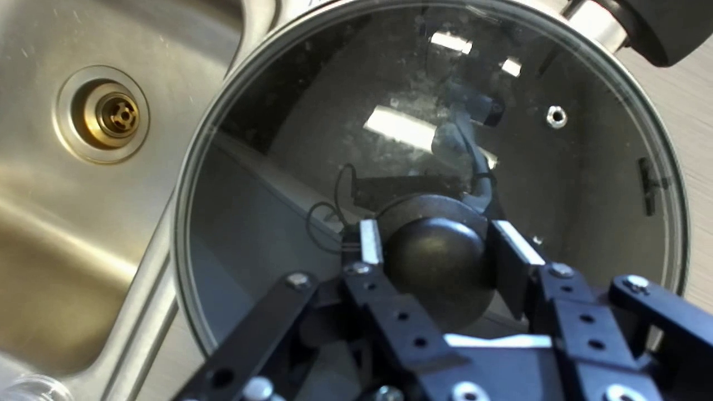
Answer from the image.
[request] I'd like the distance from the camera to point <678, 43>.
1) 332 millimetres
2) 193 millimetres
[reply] 2
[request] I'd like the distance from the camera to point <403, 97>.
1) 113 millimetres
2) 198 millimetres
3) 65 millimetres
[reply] 2
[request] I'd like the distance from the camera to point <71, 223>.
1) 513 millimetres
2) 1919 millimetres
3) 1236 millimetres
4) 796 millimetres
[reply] 1
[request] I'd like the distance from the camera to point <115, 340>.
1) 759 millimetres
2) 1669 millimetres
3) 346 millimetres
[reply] 3
